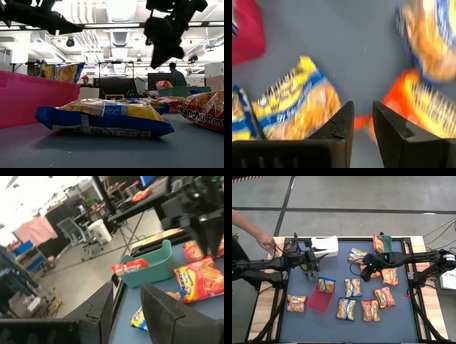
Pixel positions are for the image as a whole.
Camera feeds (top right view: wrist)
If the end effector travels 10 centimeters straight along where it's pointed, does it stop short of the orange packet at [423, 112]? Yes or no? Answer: no
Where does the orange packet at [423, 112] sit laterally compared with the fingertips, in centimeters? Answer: 7.6 centimeters to the right
